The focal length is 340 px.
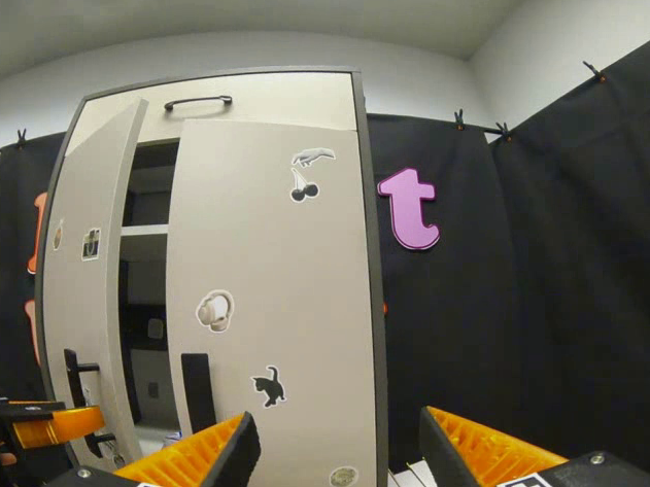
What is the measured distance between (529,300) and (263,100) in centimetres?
87.7

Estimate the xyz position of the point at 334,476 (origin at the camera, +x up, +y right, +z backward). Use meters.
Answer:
(-0.350, 0.010, -0.337)

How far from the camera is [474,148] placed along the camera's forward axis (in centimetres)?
95.3

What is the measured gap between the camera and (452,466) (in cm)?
8.3

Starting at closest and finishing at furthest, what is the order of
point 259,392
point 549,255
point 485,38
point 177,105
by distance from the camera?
point 259,392 < point 177,105 < point 549,255 < point 485,38

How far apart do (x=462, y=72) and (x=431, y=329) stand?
5.605ft

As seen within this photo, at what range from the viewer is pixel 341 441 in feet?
1.16

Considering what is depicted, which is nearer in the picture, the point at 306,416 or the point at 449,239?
the point at 306,416

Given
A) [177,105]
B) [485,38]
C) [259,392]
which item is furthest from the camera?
[485,38]

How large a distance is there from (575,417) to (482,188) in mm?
799

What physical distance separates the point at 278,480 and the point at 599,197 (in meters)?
0.94

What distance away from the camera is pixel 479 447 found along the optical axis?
90mm

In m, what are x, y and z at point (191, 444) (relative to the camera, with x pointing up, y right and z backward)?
(-0.088, -0.053, -0.099)

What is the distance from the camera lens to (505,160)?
93.1 centimetres

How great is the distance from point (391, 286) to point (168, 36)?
2.10 m

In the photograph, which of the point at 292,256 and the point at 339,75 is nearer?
the point at 292,256

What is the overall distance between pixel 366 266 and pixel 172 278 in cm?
24.3

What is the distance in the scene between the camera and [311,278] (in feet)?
1.30

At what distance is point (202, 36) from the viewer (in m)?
1.52

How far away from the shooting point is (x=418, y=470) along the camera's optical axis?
467 mm

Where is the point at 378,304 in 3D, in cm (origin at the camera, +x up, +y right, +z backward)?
(-8.7, 6.8, -40.9)

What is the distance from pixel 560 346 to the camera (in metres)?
0.67

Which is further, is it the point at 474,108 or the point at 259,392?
the point at 474,108
